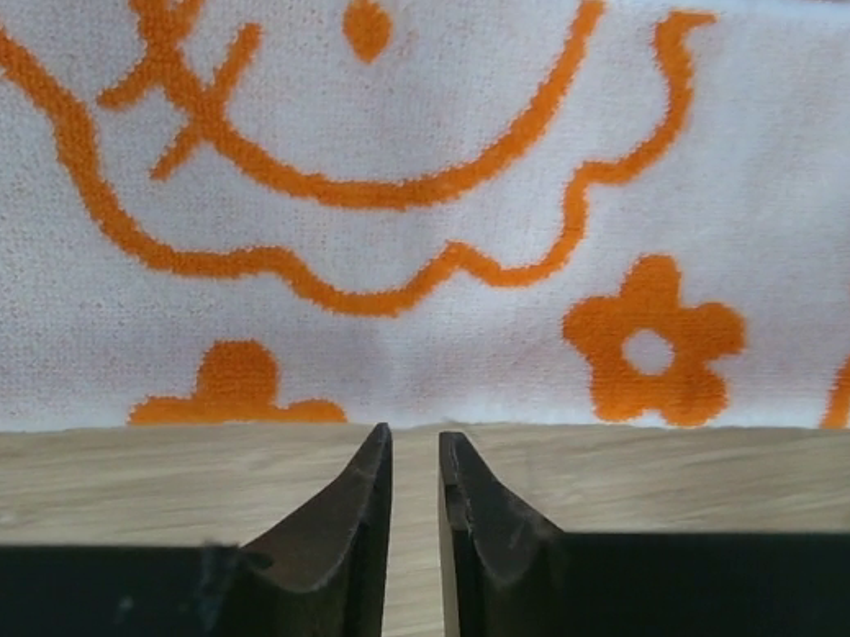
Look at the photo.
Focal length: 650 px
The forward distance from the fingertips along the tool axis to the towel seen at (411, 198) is 51 millimeters.
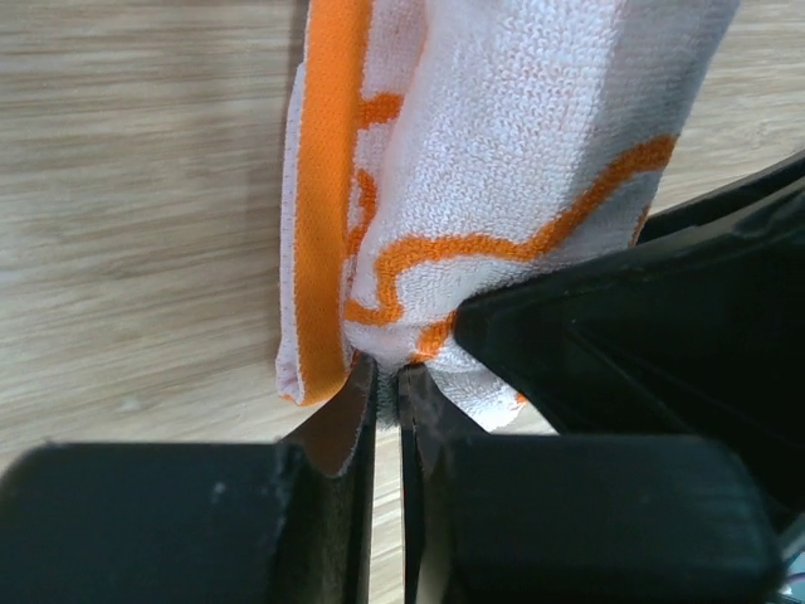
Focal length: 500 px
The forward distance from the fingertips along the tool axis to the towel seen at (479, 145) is 10 millimeters.
